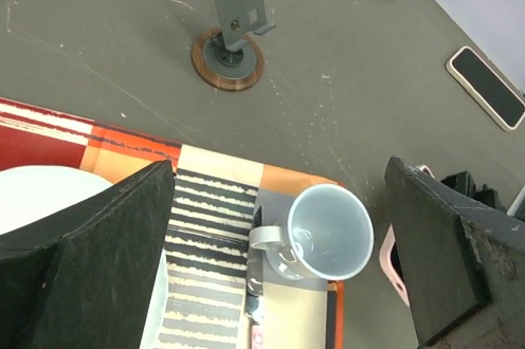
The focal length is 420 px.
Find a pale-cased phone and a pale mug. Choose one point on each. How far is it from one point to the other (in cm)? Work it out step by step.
Pale-cased phone: at (484, 87), depth ~ 68.2 cm
Pale mug: at (328, 233), depth ~ 42.3 cm
Offset in the image plane ~ 33.7 cm
Depth offset = 68.2 - 42.3 = 25.9 cm
Straight-line distance = sqrt(offset in the image plane**2 + depth offset**2) = sqrt(33.7**2 + 25.9**2) = 42.5 cm
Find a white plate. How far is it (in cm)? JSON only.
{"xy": [21, 201], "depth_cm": 35.1}
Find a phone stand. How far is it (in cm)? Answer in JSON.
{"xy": [235, 21], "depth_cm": 46.1}
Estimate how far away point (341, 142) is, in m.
0.54
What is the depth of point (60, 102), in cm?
43.1
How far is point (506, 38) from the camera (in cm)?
76.9
